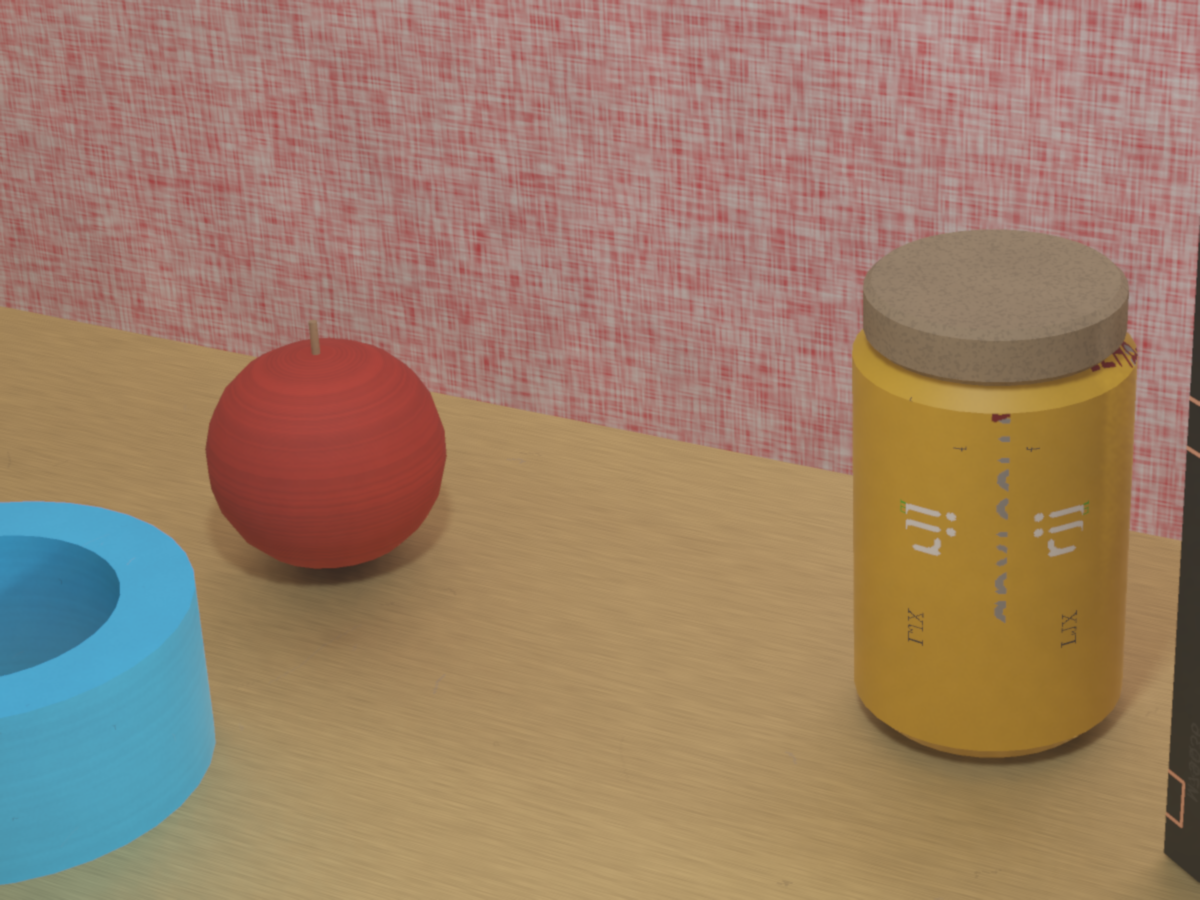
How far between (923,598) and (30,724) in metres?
0.224

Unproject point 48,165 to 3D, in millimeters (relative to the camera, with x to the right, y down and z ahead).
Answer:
(-239, -123, 1185)

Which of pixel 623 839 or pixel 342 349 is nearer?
pixel 623 839

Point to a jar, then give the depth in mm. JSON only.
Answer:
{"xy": [992, 490], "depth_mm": 669}

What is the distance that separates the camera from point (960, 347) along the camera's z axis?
656 mm

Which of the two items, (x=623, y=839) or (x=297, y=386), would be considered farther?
(x=297, y=386)

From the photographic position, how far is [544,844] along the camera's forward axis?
68.7cm

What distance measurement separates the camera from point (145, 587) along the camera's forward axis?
0.715 metres

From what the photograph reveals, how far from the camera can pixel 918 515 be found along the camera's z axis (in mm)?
680

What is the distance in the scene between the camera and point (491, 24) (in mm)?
1043

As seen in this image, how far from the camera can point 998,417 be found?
2.163ft

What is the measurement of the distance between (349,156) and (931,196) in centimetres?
25.2

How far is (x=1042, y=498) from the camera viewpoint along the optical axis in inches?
26.39

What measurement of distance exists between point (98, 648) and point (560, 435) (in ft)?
0.773

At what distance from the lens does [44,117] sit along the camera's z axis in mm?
1174

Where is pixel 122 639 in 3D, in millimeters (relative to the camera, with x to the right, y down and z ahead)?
(-121, 48, 692)

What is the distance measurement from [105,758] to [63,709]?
2.0 cm
